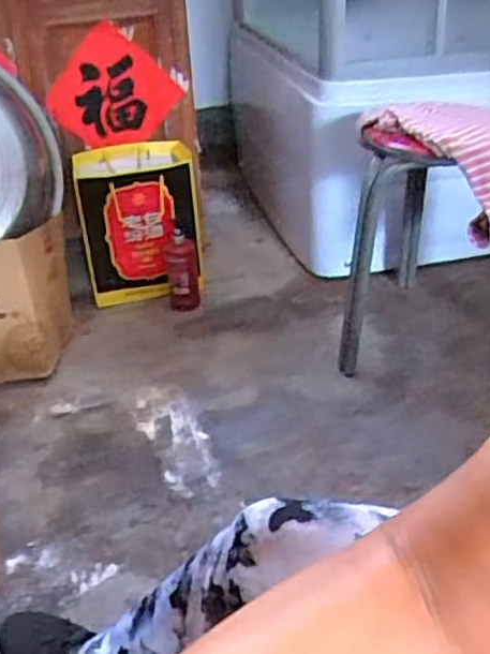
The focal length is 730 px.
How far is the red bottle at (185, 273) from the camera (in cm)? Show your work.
Opposite edges: (178, 226), (187, 311)
Actual size ~ 18.7 cm
Apparent size = sqrt((187 - 178)**2 + (311 - 226)**2) = 85 px
Depth = focal length * actual size / apparent size = 730 * 18.7 / 85 = 160.6 cm
